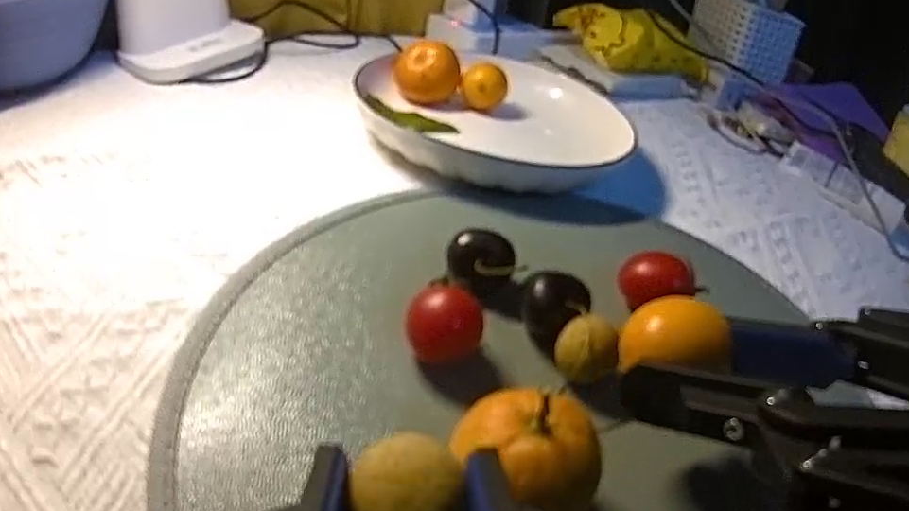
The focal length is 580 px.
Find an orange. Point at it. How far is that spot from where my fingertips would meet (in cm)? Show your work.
Where the fingertips would meet: pixel (402, 472), depth ≈ 13.1 cm
Orange: pixel (541, 435), depth ≈ 14.2 cm
Forward = object depth - fingertip depth = 14.2 - 13.1 = 1.1 cm
Right of the fingertips ≈ 3.5 cm
Down from the fingertips ≈ -0.6 cm
Distance = sqrt(forward^2 + right^2 + down^2) = sqrt(1.1^2 + 3.5^2 + (-0.6)^2) = 3.7 cm
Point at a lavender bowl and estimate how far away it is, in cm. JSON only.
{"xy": [42, 12], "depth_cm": 28.4}
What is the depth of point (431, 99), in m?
0.359
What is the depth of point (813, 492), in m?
0.084
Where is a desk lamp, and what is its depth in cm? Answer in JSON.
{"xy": [179, 29], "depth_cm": 38.1}
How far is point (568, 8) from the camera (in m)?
0.485
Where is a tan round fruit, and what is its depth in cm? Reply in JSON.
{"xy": [405, 478], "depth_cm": 11.0}
